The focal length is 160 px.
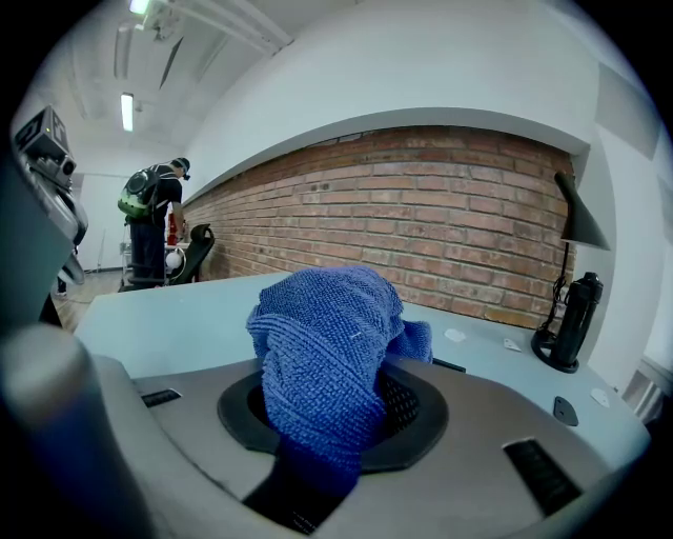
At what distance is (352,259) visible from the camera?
64.9 centimetres

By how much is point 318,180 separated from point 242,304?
2.088 feet

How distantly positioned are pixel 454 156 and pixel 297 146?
0.723m

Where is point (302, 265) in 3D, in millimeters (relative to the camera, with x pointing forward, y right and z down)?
(792, -176, -12)

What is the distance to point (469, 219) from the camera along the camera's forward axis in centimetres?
42.2

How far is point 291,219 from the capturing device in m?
0.811

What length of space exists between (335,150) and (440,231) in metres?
0.582

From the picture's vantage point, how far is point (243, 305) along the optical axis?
1.224ft

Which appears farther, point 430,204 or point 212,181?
point 212,181

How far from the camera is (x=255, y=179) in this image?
0.982 meters

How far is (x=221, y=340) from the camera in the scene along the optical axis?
228 mm

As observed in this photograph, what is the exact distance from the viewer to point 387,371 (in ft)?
0.247

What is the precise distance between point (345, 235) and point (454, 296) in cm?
47.5

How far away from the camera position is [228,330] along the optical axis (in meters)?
0.263

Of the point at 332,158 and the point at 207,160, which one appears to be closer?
the point at 332,158

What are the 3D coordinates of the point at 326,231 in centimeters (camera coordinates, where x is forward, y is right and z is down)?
(70.5, -4.8, -16.7)

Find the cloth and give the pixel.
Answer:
(327, 342)

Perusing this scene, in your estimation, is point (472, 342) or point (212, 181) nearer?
point (472, 342)
